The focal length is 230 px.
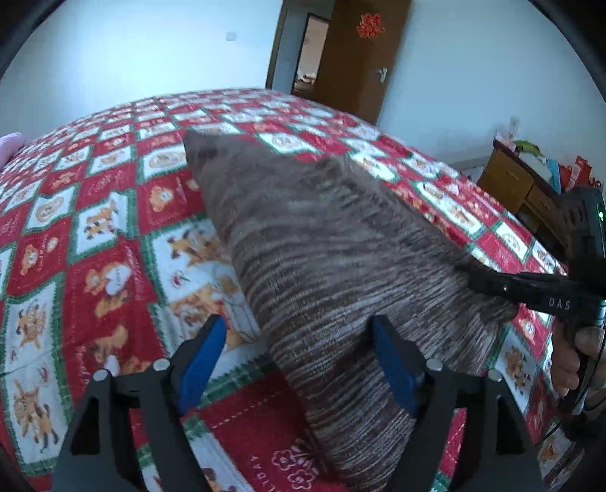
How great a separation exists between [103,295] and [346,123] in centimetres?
53.5

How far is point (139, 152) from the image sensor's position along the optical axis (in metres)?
0.26

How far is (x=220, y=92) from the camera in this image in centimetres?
69.9

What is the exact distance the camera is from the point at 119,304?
122 millimetres

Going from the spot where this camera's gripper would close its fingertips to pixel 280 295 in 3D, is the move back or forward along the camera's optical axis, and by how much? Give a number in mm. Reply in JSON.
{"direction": "back", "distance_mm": 24}

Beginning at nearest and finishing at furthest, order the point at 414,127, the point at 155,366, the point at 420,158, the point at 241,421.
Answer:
1. the point at 155,366
2. the point at 241,421
3. the point at 420,158
4. the point at 414,127

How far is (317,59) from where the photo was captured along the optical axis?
306.0cm

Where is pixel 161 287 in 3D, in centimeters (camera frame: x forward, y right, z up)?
(13.7, -9.1, -2.0)

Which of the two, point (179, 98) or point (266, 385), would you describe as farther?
point (179, 98)

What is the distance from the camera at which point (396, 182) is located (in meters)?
0.29

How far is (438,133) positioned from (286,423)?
227.3cm

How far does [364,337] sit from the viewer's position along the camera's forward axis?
0.10 metres

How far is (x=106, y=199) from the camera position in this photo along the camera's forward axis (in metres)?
0.19

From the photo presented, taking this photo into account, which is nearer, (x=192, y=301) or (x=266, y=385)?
(x=266, y=385)

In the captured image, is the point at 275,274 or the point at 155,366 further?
the point at 275,274

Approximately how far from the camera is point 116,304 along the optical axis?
122mm

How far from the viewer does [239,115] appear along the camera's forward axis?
39.8 cm

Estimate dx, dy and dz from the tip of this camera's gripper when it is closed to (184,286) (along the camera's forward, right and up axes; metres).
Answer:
(0.010, -0.074, 0.016)

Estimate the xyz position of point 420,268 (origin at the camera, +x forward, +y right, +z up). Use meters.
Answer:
(0.138, 0.083, -0.007)

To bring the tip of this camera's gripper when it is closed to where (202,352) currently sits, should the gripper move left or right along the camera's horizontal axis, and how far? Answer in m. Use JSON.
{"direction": "left", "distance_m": 0.037}

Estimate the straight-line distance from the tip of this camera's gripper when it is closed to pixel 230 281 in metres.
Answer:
0.05

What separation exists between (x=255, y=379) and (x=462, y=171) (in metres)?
2.08

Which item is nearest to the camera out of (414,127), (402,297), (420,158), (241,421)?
(241,421)

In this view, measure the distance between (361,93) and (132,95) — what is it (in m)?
2.13

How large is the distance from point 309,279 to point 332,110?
2.086ft

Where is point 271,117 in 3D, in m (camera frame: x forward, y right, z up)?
(0.406, -0.050, 0.284)

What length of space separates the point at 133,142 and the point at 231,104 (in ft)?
1.00
